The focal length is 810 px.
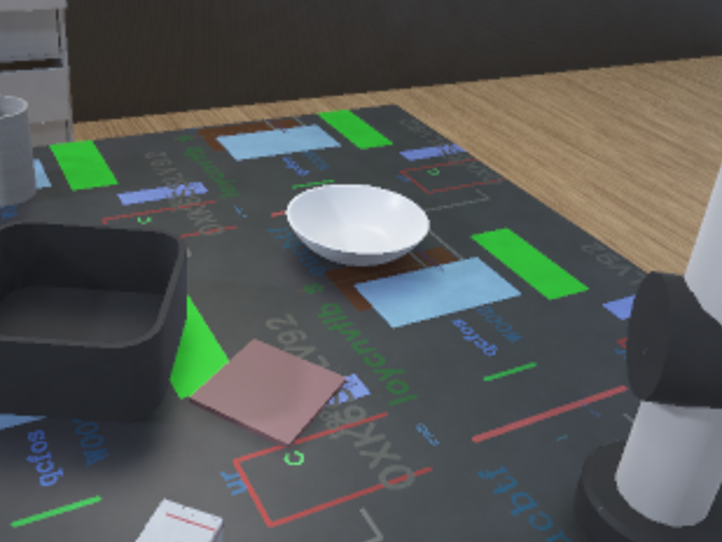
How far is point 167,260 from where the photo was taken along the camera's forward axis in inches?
29.83

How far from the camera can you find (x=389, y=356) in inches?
29.27

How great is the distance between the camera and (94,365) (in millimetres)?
605

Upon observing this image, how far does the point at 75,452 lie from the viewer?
60.5 centimetres

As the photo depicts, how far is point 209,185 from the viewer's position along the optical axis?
3.256ft

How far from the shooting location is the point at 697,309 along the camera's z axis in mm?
489

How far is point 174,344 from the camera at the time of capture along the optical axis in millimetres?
693

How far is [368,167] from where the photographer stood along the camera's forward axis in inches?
42.66
